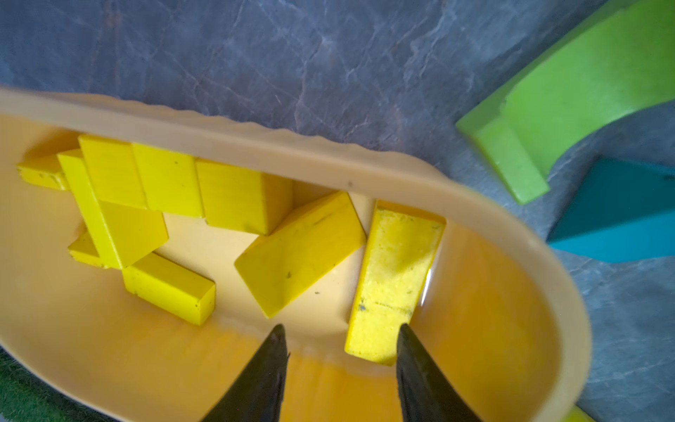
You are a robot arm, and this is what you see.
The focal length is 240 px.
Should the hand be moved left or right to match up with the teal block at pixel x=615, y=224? right
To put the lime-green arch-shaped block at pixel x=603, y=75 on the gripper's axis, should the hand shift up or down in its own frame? up
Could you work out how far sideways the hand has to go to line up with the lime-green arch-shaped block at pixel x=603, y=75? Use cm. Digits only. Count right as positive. +8.1
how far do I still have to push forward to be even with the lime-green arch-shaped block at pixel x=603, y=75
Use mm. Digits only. 20
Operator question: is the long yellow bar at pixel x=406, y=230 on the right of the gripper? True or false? true
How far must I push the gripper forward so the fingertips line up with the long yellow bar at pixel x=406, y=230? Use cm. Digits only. 2.2
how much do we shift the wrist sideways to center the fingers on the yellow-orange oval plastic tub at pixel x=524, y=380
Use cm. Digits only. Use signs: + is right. +5.2
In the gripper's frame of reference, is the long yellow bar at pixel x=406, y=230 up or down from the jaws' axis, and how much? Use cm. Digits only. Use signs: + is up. +3.5
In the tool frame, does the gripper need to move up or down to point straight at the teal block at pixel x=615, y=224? up
